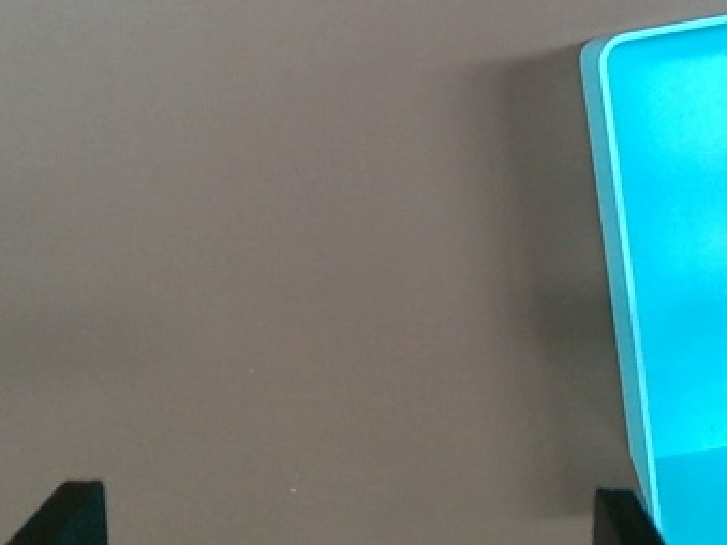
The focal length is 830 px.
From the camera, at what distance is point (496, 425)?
593 mm

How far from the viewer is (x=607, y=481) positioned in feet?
1.98

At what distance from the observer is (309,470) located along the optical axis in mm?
610

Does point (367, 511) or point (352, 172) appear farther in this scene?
point (367, 511)

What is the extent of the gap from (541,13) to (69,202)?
327mm

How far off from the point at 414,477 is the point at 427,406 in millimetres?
57

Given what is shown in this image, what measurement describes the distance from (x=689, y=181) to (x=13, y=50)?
1.440ft

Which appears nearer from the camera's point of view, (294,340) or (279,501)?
(294,340)

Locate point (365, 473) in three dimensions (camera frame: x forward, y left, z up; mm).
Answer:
(609, -2, -142)

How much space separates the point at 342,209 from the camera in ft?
1.79

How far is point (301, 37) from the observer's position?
50.9 centimetres

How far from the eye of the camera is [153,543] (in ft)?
2.08

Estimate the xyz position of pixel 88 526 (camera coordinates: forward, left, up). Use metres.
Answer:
(0.151, 0.048, -0.044)

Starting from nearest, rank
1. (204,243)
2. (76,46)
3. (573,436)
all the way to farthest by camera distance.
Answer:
1. (76,46)
2. (204,243)
3. (573,436)

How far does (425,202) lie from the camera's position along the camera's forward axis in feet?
1.77

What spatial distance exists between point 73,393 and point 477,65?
14.01 inches

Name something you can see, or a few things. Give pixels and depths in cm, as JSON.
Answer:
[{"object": "empty bin", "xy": [633, 325], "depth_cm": 47.3}]

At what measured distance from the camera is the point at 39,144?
53.9cm
